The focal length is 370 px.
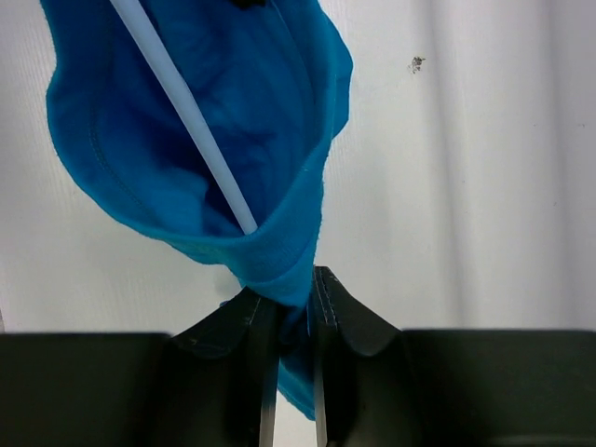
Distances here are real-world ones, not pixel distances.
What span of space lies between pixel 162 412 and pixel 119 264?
35.0cm

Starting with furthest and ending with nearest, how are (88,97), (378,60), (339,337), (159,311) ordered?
(378,60) → (159,311) → (88,97) → (339,337)

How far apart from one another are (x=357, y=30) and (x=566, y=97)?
274mm

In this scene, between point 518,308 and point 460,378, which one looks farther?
point 518,308

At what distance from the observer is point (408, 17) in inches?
15.37

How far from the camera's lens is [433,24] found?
39.7 cm

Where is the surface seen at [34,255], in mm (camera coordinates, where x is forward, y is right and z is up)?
(331, -237, -31)

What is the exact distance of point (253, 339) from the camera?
0.075 metres

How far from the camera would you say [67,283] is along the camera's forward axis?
339 millimetres

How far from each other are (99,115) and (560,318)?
1.778 feet

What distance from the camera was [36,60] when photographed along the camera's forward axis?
32.2cm

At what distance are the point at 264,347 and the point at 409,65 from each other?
1.278 feet

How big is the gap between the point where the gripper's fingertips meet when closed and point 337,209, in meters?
0.245

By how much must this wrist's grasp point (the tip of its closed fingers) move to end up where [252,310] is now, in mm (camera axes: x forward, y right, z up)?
(-55, -11, -2)

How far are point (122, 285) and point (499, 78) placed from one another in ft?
1.524

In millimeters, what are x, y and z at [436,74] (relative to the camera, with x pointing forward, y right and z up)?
(401, 156, 163)

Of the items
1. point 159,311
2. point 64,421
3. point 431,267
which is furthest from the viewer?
point 431,267

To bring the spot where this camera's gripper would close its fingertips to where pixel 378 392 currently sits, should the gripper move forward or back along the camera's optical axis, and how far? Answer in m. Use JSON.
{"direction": "back", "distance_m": 0.104}

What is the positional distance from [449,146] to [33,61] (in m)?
0.418

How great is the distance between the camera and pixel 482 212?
424mm

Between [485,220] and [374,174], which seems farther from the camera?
[485,220]

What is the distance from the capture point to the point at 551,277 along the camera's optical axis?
0.450 m

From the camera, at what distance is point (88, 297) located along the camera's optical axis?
0.343 m

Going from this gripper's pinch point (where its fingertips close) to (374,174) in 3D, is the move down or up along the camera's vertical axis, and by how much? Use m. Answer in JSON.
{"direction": "up", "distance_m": 0.072}

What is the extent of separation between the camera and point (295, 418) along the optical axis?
39.3 centimetres

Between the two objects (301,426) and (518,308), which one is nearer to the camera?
(301,426)

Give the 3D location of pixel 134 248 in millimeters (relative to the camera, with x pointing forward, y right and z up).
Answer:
(348, -153, -25)
